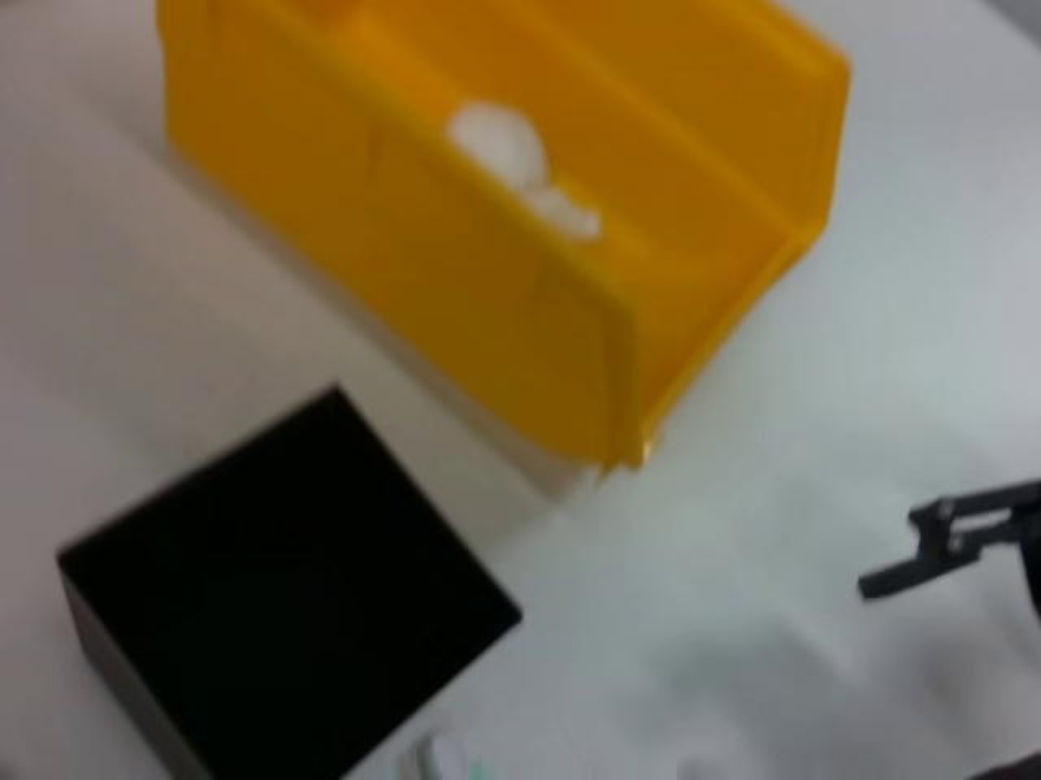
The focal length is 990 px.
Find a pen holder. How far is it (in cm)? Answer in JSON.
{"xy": [291, 603], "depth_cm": 31.5}
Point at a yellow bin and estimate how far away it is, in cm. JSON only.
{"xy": [539, 325], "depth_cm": 30.1}
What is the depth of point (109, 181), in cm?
36.4
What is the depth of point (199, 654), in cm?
30.1
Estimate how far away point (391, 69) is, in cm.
42.1
